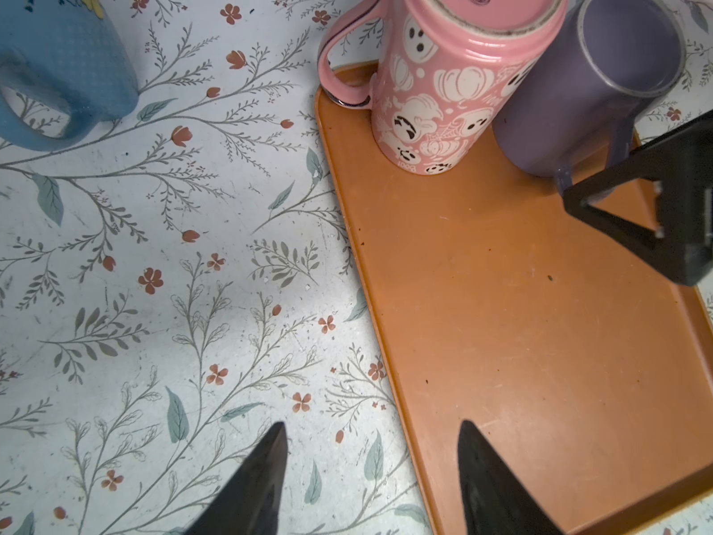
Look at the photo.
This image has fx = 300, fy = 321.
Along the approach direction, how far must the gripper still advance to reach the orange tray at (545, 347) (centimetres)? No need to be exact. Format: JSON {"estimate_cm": 12}
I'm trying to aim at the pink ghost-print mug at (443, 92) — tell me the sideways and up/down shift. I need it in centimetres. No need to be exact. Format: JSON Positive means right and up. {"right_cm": 4, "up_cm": 9}
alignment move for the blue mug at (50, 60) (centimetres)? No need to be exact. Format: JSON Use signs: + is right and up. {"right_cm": -18, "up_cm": 11}
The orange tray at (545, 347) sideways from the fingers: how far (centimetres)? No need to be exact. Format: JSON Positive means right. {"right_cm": 14}
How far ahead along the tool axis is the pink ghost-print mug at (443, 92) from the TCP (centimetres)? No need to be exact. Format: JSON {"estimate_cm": 12}
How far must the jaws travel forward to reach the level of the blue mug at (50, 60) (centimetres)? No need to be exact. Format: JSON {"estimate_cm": 14}
